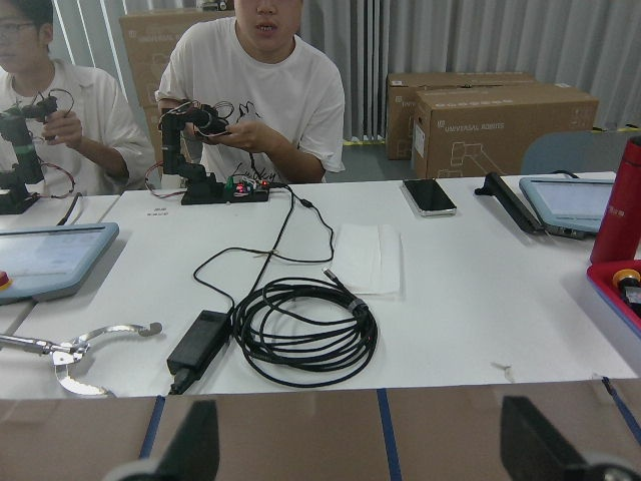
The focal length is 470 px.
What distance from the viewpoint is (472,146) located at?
260.0 cm

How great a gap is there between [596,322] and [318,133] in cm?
91.8

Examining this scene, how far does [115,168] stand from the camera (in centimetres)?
138.8

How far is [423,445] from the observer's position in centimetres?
44.7

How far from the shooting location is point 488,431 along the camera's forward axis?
45.7cm

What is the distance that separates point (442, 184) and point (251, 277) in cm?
53.0

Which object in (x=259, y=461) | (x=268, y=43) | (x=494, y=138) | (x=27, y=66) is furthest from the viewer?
(x=494, y=138)

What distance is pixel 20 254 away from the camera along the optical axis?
0.853 meters

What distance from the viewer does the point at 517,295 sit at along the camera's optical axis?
2.460 ft

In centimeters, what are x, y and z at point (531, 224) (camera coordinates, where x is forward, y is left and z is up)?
(89.3, -40.0, 3.0)

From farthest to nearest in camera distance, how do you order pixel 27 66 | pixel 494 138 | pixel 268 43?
pixel 494 138 > pixel 27 66 > pixel 268 43

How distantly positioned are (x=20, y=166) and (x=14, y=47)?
0.435 meters

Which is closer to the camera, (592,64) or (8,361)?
(8,361)

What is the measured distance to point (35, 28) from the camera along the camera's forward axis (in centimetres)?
127.0

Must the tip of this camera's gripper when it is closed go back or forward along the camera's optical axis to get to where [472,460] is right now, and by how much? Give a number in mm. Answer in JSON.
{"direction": "forward", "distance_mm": 273}

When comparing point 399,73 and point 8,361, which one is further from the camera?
point 399,73

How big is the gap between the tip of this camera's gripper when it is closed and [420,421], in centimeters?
34.5

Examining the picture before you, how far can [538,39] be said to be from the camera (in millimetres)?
3085

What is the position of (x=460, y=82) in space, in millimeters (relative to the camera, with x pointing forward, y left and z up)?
(2957, -873, 1002)

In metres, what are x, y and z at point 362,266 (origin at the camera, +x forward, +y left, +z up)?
(0.825, -0.070, -0.045)

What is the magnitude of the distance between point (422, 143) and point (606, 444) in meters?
2.398

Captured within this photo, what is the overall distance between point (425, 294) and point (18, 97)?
127.4cm

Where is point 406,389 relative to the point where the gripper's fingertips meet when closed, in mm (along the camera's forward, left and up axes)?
(343, -78, -103)

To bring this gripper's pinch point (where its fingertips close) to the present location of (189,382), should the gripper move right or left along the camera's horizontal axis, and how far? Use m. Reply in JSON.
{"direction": "left", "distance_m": 0.184}

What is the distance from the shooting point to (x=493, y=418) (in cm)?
46.9

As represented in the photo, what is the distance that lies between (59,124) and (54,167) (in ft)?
0.665
